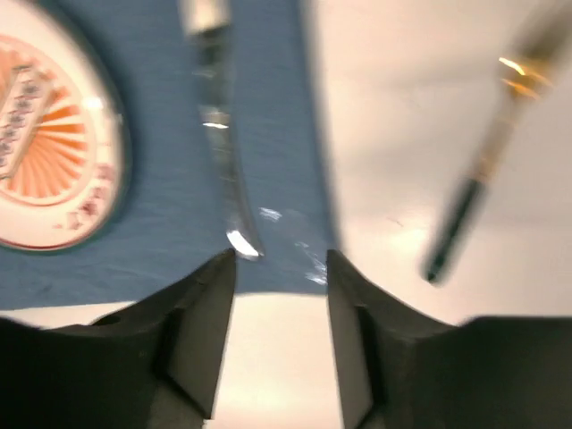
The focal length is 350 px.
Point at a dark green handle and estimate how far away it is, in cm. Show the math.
Pixel: (459, 216)
Opposite edges: (428, 280), (477, 181)
Apparent size = sqrt((477 - 428)**2 + (280 - 181)**2) = 110 px
Actual size ~ 8.1 cm
Depth = focal length * actual size / apparent size = 350 * 8.1 / 110 = 25.8 cm
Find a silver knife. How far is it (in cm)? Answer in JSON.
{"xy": [206, 17], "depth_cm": 20.8}
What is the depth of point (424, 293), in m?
0.272
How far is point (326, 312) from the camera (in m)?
0.293
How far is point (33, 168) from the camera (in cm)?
26.7
